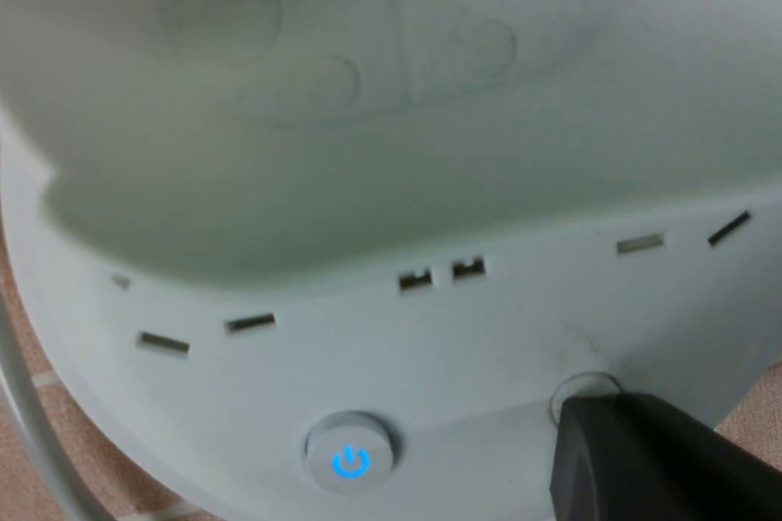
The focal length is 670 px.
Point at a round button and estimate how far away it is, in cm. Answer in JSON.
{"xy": [347, 440], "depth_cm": 11.7}
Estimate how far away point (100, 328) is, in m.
0.110
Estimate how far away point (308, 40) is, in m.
0.098
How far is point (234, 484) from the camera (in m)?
0.123
